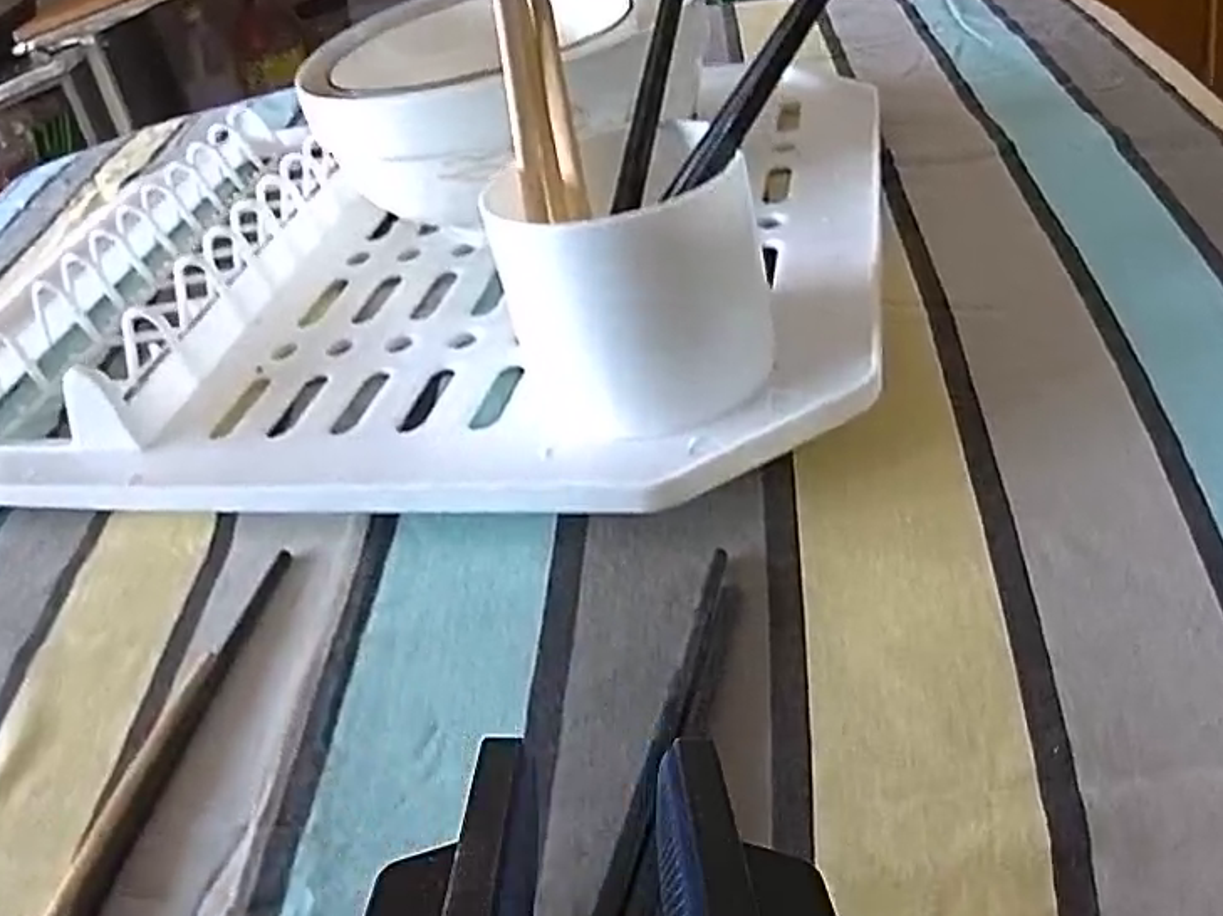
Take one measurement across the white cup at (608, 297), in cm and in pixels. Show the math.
Physical size ≈ 6.3 cm
Edge pixels: (511, 316), (762, 268)
Size in pixels = √((762 − 511)² + (316 − 268)²) = 256 px
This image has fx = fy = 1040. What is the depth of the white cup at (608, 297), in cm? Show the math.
Depth = focal length × physical size ÷ size in pixels = 1040 × 6.3 ÷ 256 = 25.6 cm
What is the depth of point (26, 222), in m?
0.57
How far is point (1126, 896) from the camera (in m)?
0.16
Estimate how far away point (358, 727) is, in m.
0.22
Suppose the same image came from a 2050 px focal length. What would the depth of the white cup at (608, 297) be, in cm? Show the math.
Depth = focal length × physical size ÷ size in pixels = 2050 × 6.3 ÷ 256 = 50.4 cm
